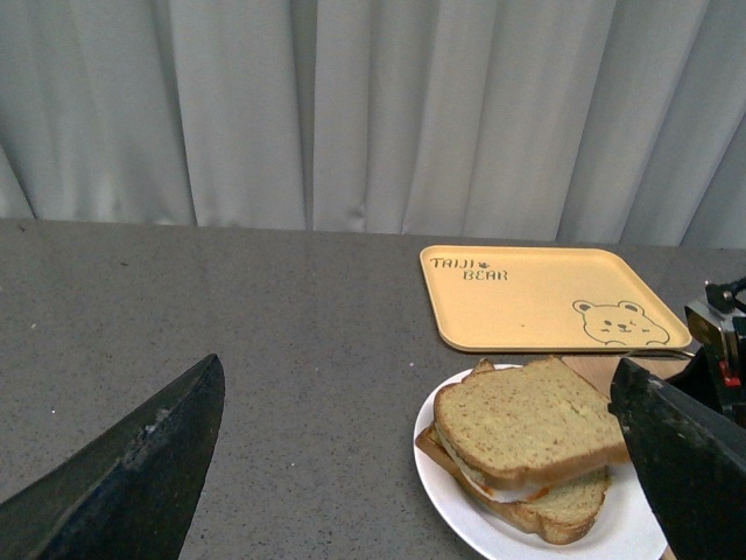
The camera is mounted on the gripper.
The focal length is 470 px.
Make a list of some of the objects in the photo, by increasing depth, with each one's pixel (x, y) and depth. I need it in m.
1. sandwich: [535, 443]; 0.344 m
2. wooden cutting board: [599, 370]; 0.490 m
3. yellow tray: [485, 299]; 0.610 m
4. gray curtain: [550, 120]; 0.652 m

